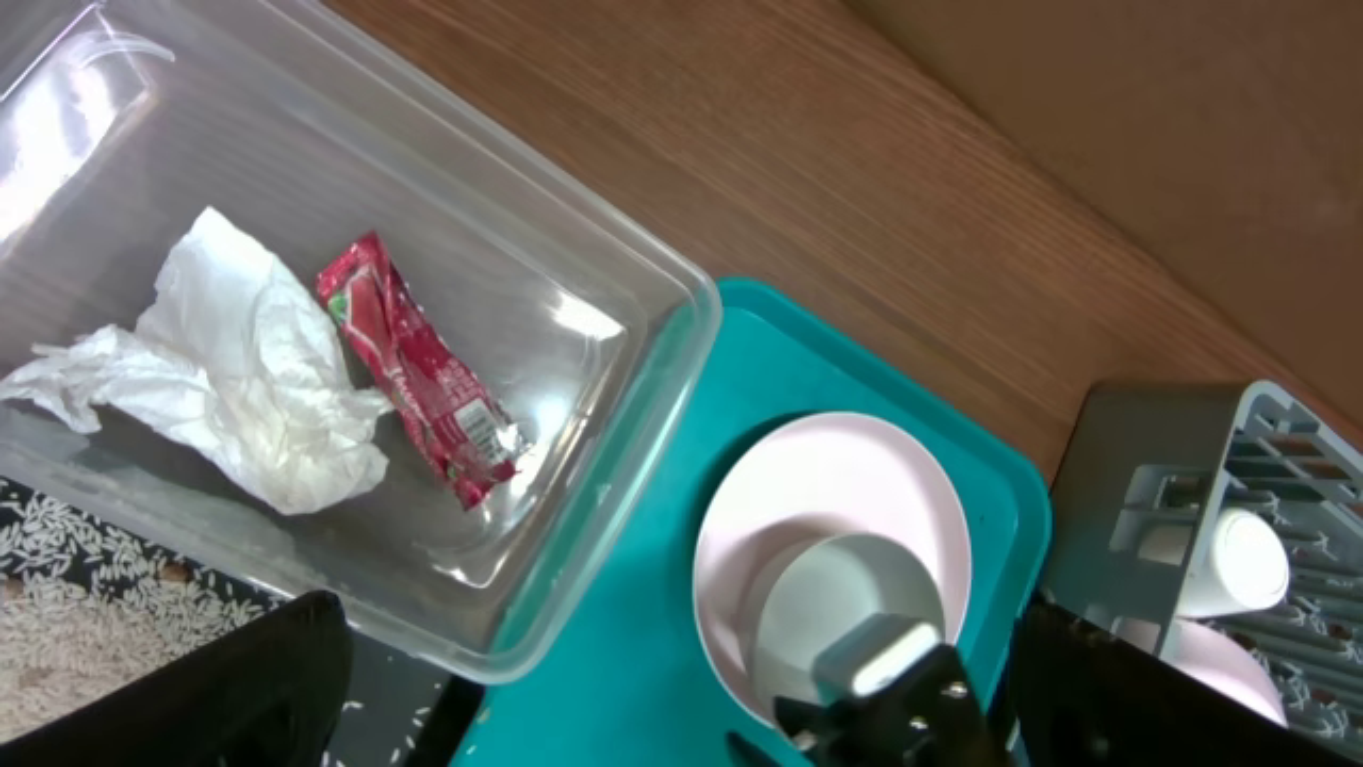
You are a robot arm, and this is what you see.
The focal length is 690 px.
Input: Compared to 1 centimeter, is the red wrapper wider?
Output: Yes
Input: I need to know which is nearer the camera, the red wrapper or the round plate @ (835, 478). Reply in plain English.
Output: The red wrapper is closer to the camera.
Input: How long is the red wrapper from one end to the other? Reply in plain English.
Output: I'd say 12.6 centimeters.
